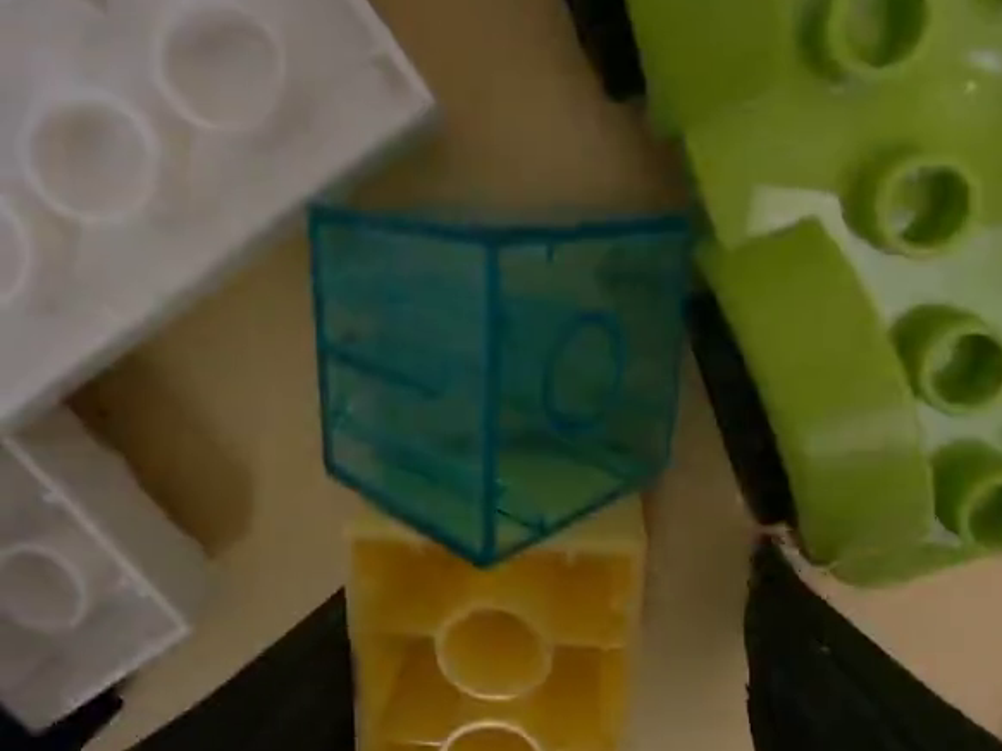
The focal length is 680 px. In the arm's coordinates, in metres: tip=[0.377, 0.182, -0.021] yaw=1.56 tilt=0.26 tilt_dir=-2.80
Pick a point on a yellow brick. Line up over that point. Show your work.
Yellow brick: at (496, 660)
Spot straight below the gripper: (569, 602)
Gap right in the image ≈ -0.006 m
Gap up in the image ≈ 0.005 m (measured in the arm's xy plane; from this camera angle, the point appears below the landing spot)
Image right, in the arm's axes = (cos(yaw), sin(yaw)) = (cos(1.56), sin(1.56)) = (0.011, 1.000)
Image up, in the arm's axes = (-sin(yaw), cos(yaw)) = (-1.000, 0.011)
Move = gap right × image right + gap up × image up = -0.006 × (0.011, 1.000) + 0.005 × (-1.000, 0.011) = (-0.005, -0.006) m
Target = tip + move = (0.377, 0.182) + (-0.005, -0.006) = (0.372, 0.176) m
Length of the move = √((-0.005)² + (-0.006)²) = 0.008 m
Lined up before moving (within 0.02 m)? 0.008 < 0.02, so yes
